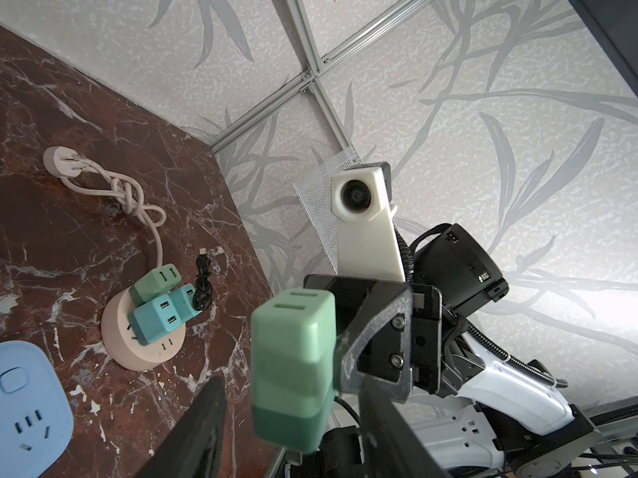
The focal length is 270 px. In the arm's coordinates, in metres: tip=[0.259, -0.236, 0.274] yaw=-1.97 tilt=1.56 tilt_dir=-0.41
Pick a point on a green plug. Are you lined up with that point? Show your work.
Green plug: at (293, 322)
Going straight down, the gripper lands at: (291, 393)
Error right in the picture ≈ -0.025 m
Error up in the picture ≈ 0.001 m
Picture right, in the arm's axes = (cos(yaw), sin(yaw)) = (cos(-1.97), sin(-1.97)) = (-0.389, -0.921)
Picture up, in the arm's axes = (-sin(yaw), cos(yaw)) = (0.921, -0.389)
Move = error right × picture right + error up × picture up = -0.025 × (-0.389, -0.921) + 0.001 × (0.921, -0.389) = (0.011, 0.023) m
Goal = tip + move = (0.259, -0.236) + (0.011, 0.023) = (0.270, -0.213) m
Length of the move = √(0.011² + 0.023²) = 0.025 m
Lined up (within 0.02 m)? 0.025 ≥ 0.02, so no
